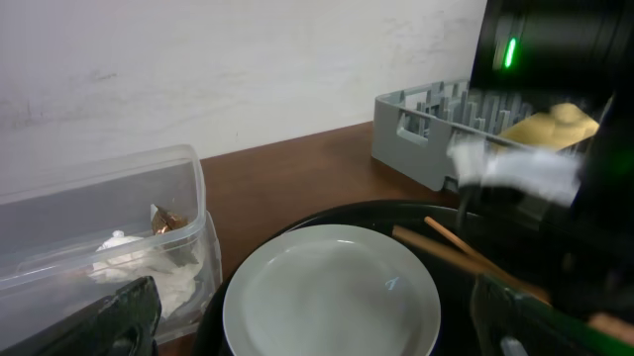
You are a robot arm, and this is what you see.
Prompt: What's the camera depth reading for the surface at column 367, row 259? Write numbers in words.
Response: Thirty-four centimetres

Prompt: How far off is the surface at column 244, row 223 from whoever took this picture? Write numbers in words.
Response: Forty-two centimetres

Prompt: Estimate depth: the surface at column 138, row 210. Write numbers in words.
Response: Forty centimetres

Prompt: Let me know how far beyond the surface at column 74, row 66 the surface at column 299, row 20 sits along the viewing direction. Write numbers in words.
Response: Ten centimetres

